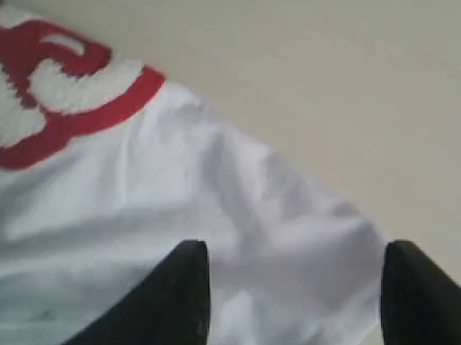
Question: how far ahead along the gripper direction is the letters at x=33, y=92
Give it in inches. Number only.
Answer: 5.4

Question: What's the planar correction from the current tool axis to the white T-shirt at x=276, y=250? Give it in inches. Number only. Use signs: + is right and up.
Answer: -0.4, -2.9

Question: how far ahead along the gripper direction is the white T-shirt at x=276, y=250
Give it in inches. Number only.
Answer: 4.9

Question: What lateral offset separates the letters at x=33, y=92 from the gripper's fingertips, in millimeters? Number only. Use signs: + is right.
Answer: -123

